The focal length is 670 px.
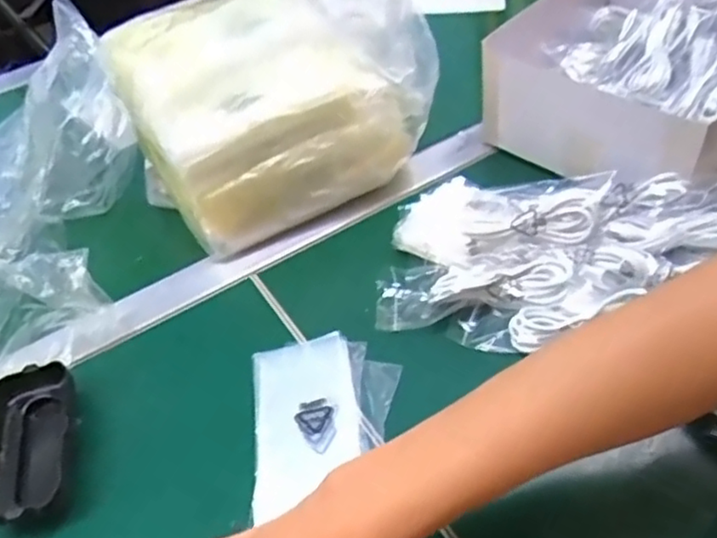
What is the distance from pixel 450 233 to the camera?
19.97 inches

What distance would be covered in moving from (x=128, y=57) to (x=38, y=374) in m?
0.28

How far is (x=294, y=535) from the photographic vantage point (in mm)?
306

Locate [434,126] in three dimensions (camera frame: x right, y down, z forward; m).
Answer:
(0.106, -0.194, 0.936)

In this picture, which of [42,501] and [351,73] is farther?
[351,73]

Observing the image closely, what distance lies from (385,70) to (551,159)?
158 mm

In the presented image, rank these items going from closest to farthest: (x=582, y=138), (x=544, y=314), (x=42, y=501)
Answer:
(x=42, y=501)
(x=544, y=314)
(x=582, y=138)

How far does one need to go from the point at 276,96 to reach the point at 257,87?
17 mm

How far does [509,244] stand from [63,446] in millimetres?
327

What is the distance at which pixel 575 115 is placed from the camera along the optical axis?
52.2 centimetres

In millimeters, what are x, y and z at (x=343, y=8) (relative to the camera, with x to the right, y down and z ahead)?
(-10, -218, 594)

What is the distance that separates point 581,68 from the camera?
59.7 cm

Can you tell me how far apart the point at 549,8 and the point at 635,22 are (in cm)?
7.9

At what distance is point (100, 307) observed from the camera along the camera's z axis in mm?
519

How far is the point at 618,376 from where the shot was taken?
0.925 feet

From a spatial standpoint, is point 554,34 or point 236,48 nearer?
point 236,48

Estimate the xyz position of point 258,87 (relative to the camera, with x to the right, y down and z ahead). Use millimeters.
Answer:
(-73, -134, 531)

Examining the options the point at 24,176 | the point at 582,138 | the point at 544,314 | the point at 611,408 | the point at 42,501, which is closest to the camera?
the point at 611,408

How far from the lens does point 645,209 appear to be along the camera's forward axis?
458 mm

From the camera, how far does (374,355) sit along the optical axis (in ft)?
1.55

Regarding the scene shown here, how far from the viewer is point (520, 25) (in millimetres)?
586

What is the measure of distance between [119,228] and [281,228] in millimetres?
178

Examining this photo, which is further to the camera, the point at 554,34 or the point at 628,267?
the point at 554,34
